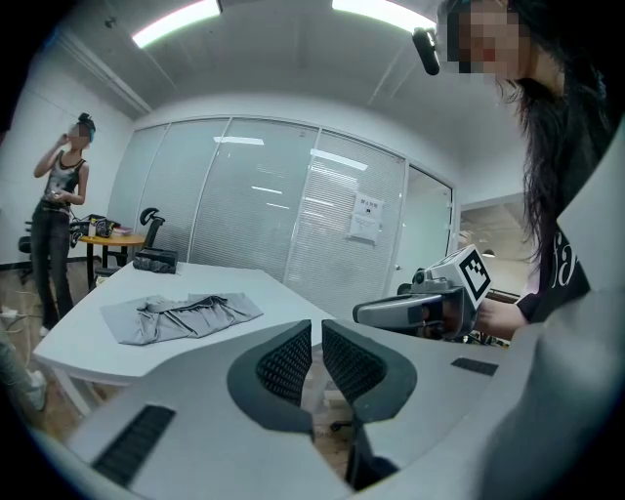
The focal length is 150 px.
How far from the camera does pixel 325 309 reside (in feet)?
4.790

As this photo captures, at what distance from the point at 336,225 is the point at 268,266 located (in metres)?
0.782

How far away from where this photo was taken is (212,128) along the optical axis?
4.110ft

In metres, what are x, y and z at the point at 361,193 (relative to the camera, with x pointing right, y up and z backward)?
(0.504, 0.577, -1.443)

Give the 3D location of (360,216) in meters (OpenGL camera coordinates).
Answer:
(0.486, 0.337, -1.451)

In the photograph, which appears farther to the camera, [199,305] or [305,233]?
[305,233]

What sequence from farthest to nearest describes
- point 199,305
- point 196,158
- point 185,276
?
point 196,158
point 185,276
point 199,305

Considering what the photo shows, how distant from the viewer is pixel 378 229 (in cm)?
147.6

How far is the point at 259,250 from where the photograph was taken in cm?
138.3

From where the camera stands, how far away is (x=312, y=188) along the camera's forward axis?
4.591ft

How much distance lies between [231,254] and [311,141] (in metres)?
1.441

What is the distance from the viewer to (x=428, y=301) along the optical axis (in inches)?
5.88

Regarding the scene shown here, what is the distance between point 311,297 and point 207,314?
1.110m

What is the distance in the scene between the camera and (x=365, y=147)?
1428 mm

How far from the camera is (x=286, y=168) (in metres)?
1.366

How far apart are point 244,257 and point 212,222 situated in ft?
1.658

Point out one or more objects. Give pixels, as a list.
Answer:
- pants [180,317]

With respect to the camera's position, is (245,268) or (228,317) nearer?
(228,317)
